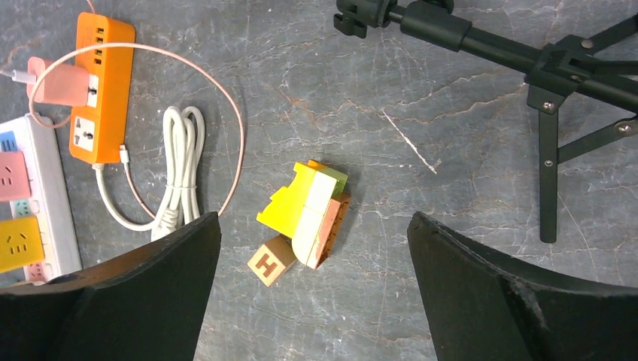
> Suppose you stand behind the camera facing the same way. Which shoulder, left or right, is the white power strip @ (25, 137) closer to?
left
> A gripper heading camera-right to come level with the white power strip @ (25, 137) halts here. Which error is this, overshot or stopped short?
overshot
